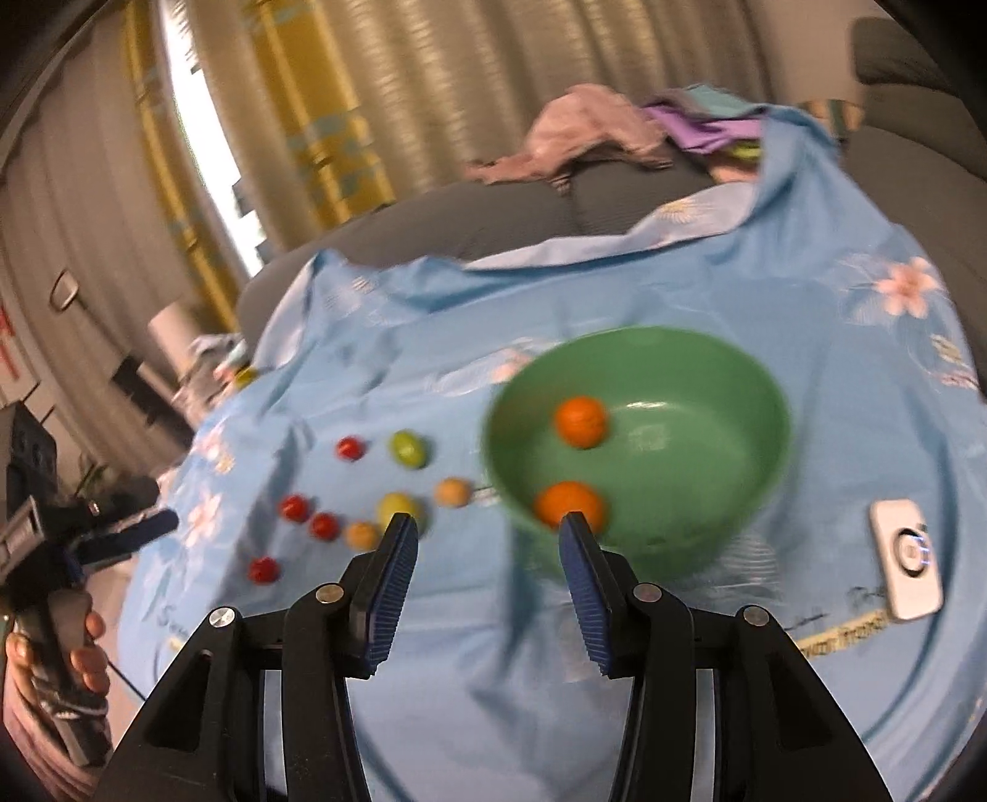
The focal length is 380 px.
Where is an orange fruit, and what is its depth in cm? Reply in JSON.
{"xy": [580, 419], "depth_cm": 29.6}
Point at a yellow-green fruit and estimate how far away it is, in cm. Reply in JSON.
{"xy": [395, 502], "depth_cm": 29.3}
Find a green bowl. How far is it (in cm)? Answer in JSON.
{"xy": [694, 452], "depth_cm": 26.6}
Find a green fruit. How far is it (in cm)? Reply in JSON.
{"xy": [409, 449], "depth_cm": 34.9}
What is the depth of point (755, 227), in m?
0.437
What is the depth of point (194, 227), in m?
0.843
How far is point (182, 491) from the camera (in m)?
0.456
